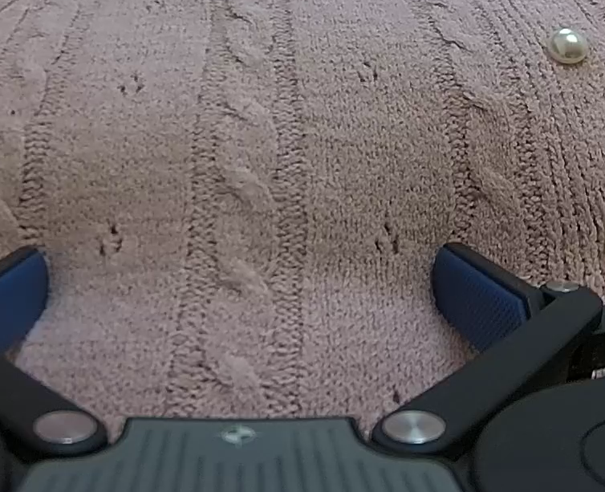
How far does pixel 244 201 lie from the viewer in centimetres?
14.2

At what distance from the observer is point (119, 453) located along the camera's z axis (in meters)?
0.060

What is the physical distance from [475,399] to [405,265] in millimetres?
66

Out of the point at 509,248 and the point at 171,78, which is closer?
the point at 509,248

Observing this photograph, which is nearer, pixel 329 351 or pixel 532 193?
pixel 329 351

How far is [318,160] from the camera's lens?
0.149 m

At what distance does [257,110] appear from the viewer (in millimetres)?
158

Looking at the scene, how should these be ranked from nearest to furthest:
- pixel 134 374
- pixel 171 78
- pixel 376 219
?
1. pixel 134 374
2. pixel 376 219
3. pixel 171 78

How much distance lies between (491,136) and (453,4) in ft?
0.218

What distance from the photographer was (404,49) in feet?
0.575

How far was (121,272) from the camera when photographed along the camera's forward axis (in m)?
0.132

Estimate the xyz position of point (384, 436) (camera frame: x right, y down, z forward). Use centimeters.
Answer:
(1.0, 2.2, 6.6)

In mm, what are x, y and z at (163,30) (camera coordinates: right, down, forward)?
(-46, -72, 186)

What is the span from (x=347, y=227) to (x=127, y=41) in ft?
0.330

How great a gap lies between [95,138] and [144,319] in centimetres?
5.7

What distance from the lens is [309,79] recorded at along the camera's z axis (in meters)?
0.166

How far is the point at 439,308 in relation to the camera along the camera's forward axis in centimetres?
13.0

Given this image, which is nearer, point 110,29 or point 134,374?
point 134,374

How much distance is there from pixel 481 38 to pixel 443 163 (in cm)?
5.8

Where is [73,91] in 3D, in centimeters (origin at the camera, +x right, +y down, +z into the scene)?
(-6.9, -4.5, 16.5)

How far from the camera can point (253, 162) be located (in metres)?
0.148

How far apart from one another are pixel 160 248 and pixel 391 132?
66mm

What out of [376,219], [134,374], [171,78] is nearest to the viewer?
[134,374]
